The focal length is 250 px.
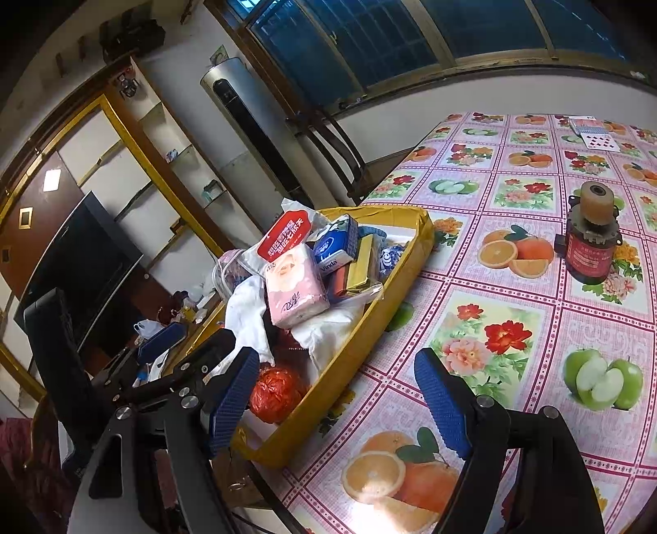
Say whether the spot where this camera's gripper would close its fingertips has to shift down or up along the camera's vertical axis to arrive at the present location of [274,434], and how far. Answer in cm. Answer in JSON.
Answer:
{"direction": "down", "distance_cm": 8.3}

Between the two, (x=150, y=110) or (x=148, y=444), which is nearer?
(x=148, y=444)

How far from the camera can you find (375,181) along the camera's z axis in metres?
1.197

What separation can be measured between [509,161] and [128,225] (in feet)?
6.761

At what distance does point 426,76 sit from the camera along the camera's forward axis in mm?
1008

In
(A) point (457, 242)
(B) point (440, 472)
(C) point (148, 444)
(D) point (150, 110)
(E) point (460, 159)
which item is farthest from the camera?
(D) point (150, 110)

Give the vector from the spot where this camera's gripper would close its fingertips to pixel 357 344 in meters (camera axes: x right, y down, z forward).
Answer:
(0.018, 0.018, 0.083)

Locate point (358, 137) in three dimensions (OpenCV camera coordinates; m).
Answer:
(0.178, -1.058, 1.636)

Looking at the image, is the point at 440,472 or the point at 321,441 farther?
the point at 321,441

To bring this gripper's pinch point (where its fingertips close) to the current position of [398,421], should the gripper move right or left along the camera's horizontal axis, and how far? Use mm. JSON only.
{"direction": "right", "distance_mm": 48}

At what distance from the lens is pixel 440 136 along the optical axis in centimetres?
52.2

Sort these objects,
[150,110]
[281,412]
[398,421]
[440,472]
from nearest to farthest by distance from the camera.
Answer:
[440,472], [398,421], [281,412], [150,110]

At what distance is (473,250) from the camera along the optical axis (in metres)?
0.249

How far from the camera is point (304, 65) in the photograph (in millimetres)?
1420

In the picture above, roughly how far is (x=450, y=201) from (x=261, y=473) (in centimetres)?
41.2

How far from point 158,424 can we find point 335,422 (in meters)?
0.164

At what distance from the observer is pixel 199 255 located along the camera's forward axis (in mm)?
1757

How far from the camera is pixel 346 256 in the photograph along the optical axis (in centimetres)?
25.9

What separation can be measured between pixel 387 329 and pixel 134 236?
192.0 centimetres

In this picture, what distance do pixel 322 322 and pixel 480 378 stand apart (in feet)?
0.466

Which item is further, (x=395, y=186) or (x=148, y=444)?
(x=395, y=186)

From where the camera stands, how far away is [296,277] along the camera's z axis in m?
0.244

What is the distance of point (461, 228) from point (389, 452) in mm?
260

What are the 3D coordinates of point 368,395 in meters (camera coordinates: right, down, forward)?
(0.030, 0.098, 0.202)

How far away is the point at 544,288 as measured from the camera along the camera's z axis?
16.7 cm

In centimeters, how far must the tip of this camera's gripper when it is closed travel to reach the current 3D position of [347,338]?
9.1

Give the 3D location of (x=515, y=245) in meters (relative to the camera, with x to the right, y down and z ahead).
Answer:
(0.193, -0.039, 0.217)
